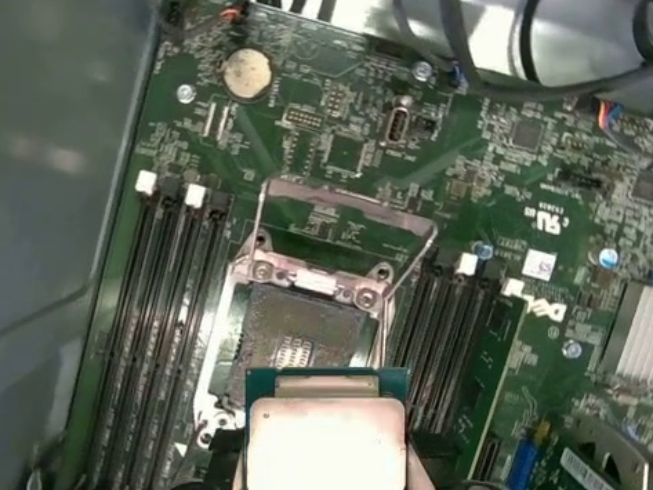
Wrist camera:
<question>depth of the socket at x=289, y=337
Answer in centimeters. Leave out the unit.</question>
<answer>24.3</answer>
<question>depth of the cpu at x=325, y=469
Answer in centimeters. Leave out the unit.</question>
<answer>14.3</answer>
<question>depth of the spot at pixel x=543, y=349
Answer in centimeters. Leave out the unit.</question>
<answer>25.4</answer>
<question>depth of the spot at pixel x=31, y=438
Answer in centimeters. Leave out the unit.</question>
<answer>22.2</answer>
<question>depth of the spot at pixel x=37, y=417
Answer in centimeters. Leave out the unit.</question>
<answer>22.2</answer>
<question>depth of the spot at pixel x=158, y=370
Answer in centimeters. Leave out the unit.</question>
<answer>24.1</answer>
